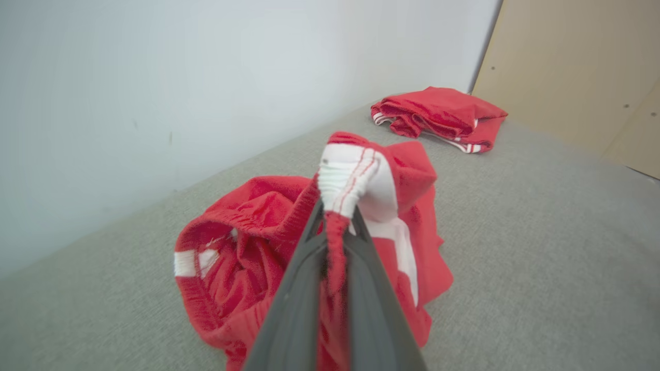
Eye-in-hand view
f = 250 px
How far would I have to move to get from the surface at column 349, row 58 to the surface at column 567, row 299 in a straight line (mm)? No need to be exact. ~571 mm.
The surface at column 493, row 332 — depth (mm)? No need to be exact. ~165 mm.
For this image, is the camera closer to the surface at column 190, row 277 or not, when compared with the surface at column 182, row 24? Yep.
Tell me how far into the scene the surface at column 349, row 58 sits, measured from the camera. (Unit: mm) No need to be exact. ~586 mm.
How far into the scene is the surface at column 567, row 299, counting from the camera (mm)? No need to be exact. ~187 mm.
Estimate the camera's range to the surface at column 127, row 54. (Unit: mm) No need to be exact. ~315 mm.
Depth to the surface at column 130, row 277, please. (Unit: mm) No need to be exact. ~191 mm.
